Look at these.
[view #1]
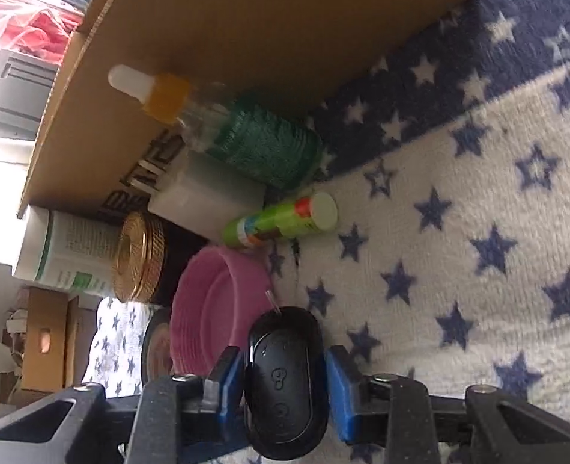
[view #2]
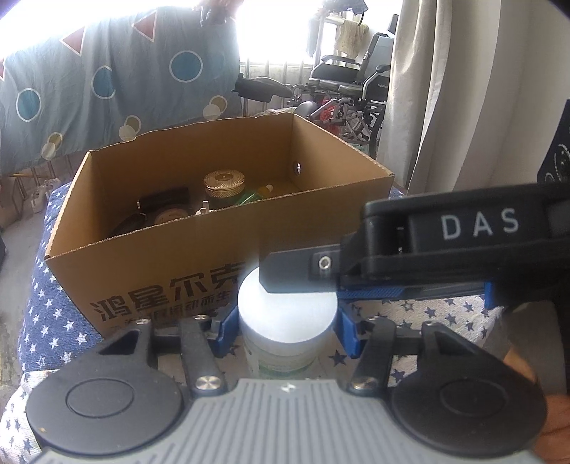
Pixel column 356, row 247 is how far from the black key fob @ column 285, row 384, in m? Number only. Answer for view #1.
0.070
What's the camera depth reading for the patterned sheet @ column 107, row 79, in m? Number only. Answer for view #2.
1.091
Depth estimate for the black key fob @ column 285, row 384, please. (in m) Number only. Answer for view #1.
0.138
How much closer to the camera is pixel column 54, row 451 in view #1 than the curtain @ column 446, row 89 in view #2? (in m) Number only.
0.722
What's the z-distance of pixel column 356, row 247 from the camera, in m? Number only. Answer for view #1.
0.185
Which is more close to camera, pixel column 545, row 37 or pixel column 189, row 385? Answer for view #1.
pixel column 189, row 385
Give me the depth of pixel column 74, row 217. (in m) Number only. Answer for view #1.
0.305
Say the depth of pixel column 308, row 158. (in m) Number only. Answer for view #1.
0.221
